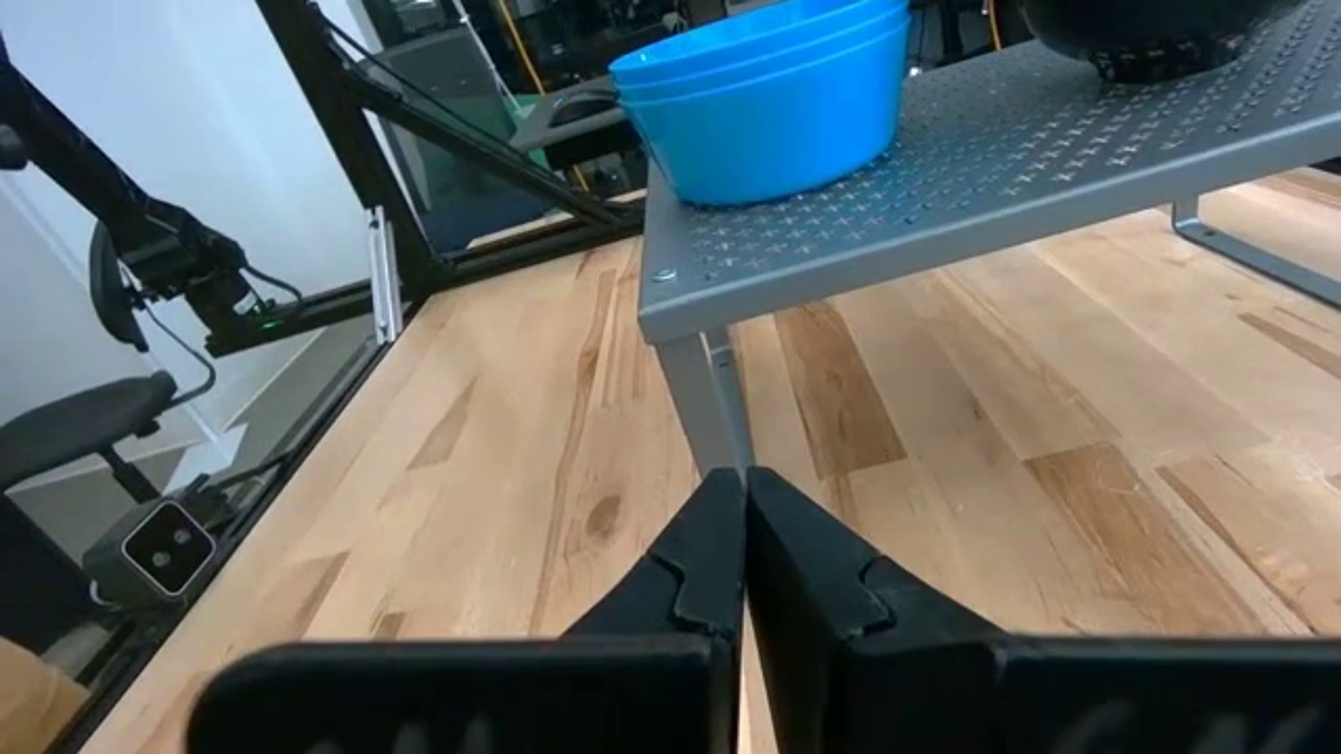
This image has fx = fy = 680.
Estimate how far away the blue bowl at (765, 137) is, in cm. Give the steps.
Actual span ≈ 4.2 cm
Edge pixels: (768, 76), (799, 189)
Apparent span = √((799 - 768)² + (189 - 76)²) = 117 px
Distance from the camera = focal length × actual span / apparent span = 680 × 4.2 / 117 = 24.4 cm
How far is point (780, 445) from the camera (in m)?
0.361
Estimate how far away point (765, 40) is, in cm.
22.0
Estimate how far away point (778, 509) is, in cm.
8.6
